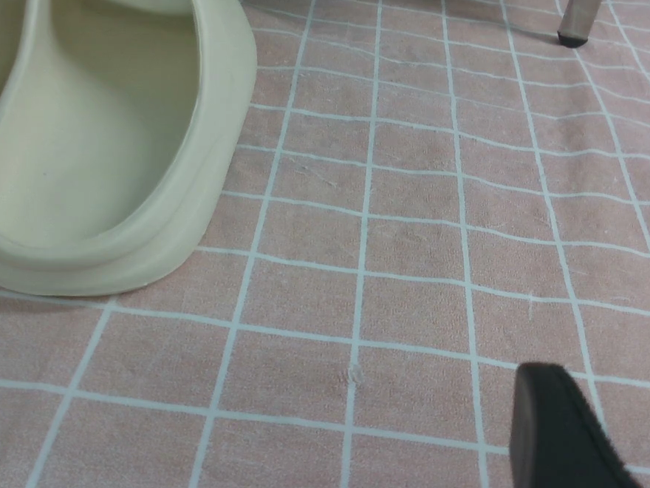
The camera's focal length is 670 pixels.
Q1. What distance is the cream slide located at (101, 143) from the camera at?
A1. 12.9 inches

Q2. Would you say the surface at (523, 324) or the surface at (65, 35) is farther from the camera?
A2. The surface at (65, 35)

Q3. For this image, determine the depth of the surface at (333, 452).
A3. 9.1 inches

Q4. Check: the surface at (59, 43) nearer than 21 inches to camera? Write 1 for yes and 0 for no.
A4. 1

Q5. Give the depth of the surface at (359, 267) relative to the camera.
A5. 11.6 inches

